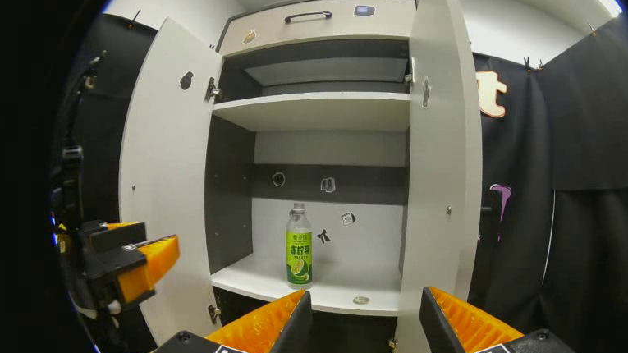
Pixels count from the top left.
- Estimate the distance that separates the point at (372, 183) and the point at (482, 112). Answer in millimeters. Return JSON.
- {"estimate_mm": 642}
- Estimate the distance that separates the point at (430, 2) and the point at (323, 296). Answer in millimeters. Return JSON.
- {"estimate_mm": 646}
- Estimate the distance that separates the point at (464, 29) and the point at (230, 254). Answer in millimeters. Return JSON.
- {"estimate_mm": 766}
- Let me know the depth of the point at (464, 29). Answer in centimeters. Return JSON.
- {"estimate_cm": 18.6}
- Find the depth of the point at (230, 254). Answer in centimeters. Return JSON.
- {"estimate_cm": 69.9}
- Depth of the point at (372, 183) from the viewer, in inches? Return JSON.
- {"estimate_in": 28.2}
